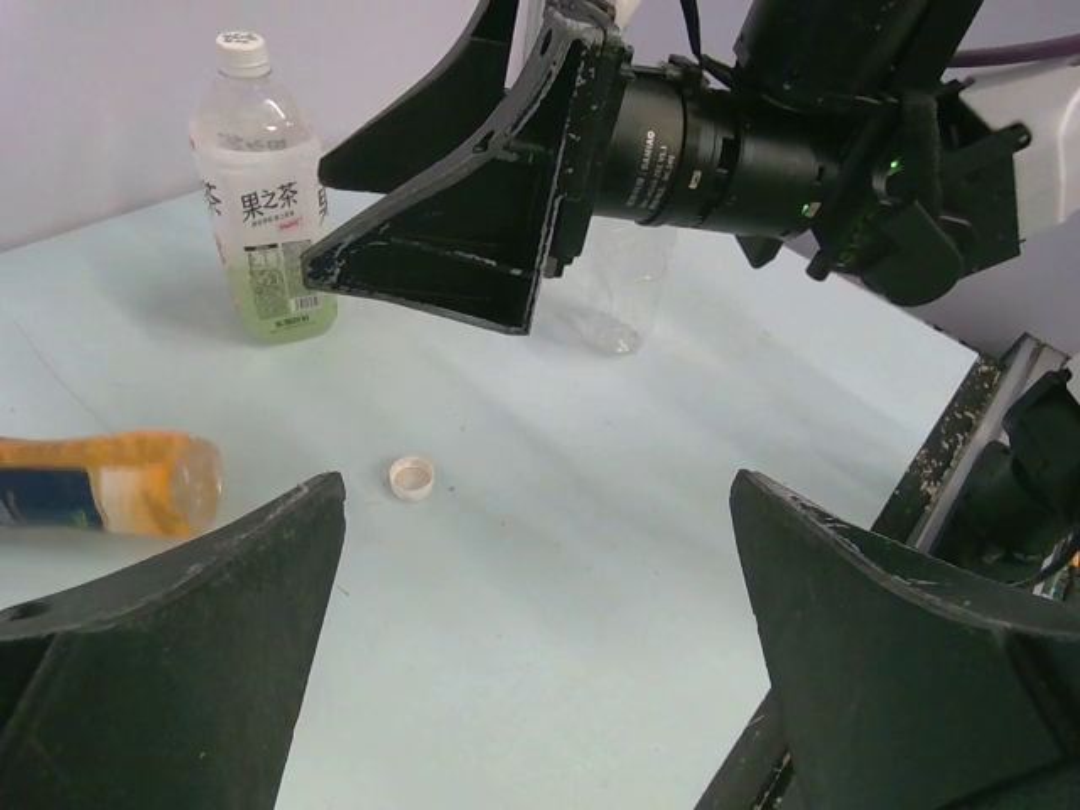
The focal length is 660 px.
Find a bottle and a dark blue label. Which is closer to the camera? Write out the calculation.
Bottle: pixel (253, 135), depth ≈ 43.5 cm
Dark blue label: pixel (36, 496), depth ≈ 38.2 cm
Comparison: 38.2 < 43.5
Answer: dark blue label
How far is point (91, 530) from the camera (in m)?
0.408
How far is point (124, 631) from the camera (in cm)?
7.2
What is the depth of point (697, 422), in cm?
56.2
